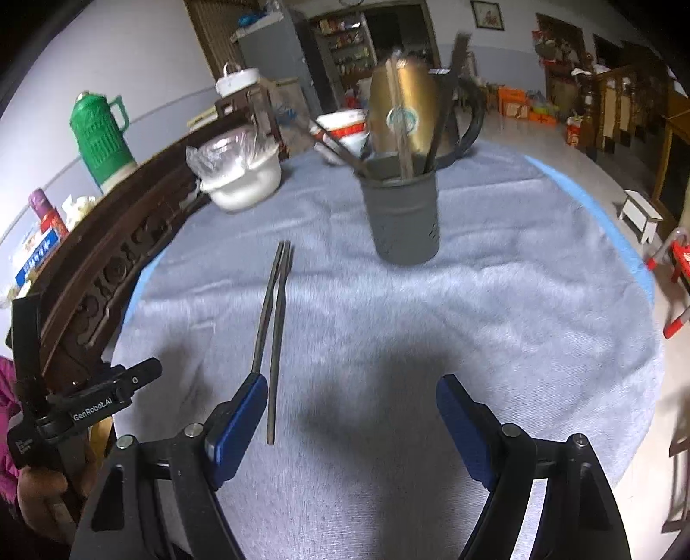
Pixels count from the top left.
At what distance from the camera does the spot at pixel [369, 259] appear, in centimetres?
The camera is 29.5 cm from the spot at pixel [369, 259].
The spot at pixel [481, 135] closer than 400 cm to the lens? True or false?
True.
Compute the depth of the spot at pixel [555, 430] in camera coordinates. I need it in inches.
Estimated at 5.4 in.
